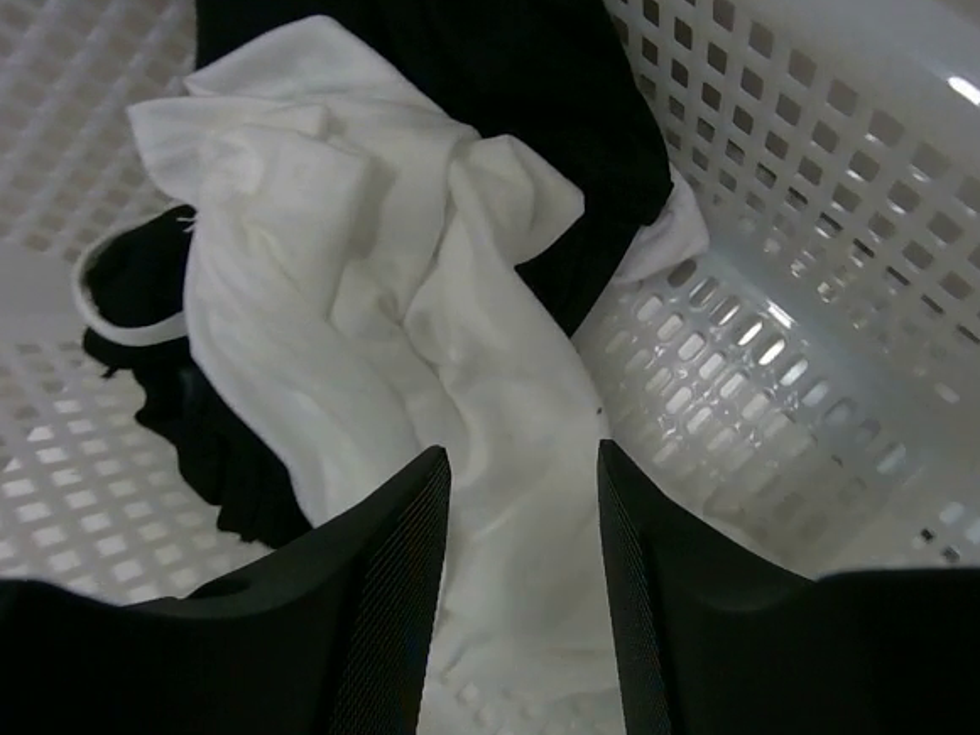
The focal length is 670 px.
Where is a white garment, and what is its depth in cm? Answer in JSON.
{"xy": [365, 325], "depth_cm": 16.5}
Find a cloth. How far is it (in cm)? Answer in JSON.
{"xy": [129, 277], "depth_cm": 19.2}
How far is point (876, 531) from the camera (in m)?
0.199
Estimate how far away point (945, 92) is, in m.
0.116
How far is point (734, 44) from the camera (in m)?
0.142
